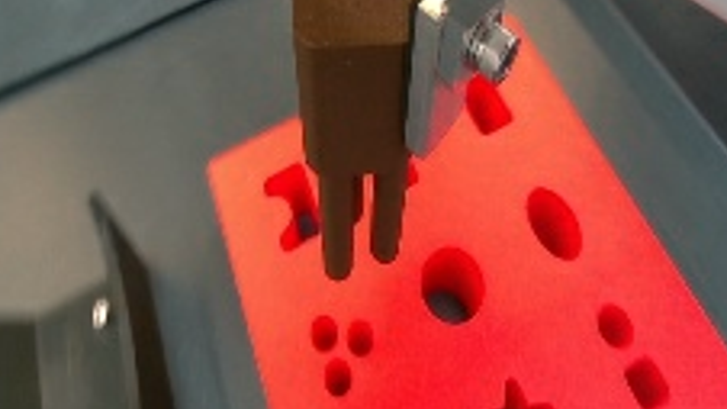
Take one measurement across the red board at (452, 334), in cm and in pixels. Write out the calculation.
Actual size ≈ 23.0 cm
Edge pixels: (268, 397), (670, 261)
Size in pixels = √((670 − 268)² + (397 − 261)²) = 424 px
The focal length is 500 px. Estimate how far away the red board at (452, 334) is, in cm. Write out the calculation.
Depth = focal length × actual size ÷ size in pixels = 500 × 23.0 ÷ 424 = 27.1 cm
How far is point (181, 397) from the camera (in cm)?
31.7
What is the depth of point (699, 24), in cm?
36.0
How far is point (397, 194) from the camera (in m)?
0.177
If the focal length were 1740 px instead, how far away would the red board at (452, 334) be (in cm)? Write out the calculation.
Depth = focal length × actual size ÷ size in pixels = 1740 × 23.0 ÷ 424 = 94.4 cm
